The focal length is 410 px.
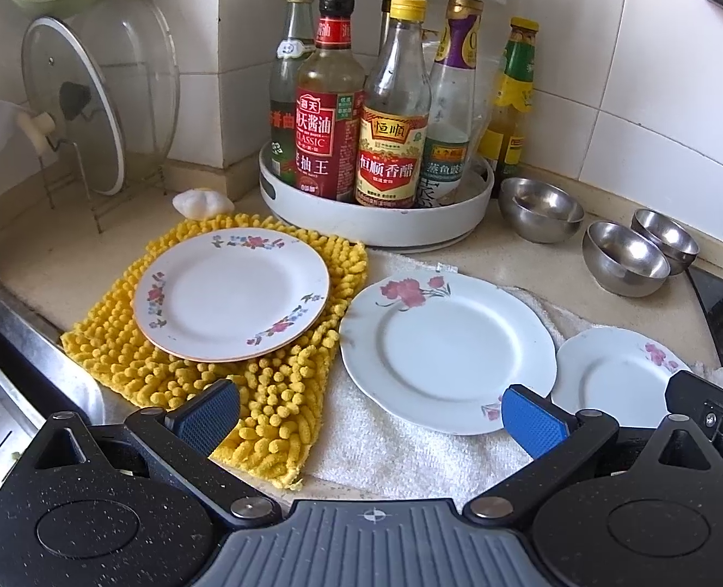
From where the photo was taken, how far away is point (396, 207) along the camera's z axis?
15.84 inches

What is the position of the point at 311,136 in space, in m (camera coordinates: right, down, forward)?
(-0.048, -0.147, 0.363)

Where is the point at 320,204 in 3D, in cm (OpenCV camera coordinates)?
(-4.1, -8.9, 40.1)

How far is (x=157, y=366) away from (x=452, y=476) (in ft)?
0.710

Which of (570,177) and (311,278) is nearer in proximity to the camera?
(311,278)

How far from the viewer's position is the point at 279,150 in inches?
17.06

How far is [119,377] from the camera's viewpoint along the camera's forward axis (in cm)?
25.1

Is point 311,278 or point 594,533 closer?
point 594,533

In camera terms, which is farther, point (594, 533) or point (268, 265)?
point (268, 265)

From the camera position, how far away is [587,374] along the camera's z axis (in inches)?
11.90

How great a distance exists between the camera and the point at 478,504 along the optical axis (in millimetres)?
60

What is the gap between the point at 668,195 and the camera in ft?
1.666

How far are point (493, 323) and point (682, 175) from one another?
0.469m

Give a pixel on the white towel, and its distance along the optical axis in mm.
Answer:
(397, 448), 253 mm

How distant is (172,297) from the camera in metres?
0.334

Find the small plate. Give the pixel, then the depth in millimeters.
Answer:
(230, 292), 345 millimeters

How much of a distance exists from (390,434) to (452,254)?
9.63 inches

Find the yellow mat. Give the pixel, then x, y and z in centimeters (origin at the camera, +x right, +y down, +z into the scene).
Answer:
(288, 405), at (-4.8, 7.2, 25.5)

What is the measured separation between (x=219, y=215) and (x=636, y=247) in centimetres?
50.0

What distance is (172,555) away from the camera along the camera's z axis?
0.151ft
